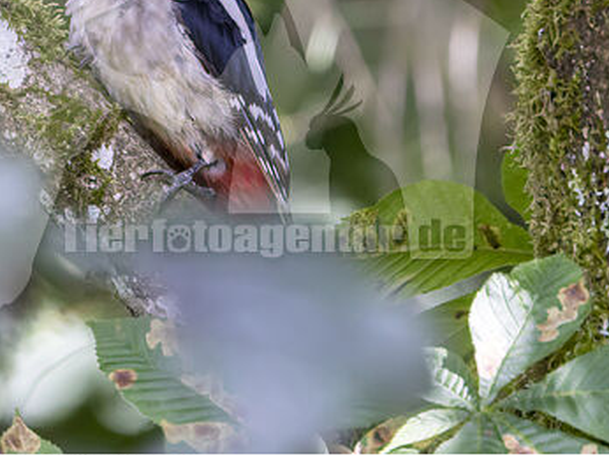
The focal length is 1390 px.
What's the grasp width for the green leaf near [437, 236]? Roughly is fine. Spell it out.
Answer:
forty-eight millimetres
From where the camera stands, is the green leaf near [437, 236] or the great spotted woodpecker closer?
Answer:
the green leaf
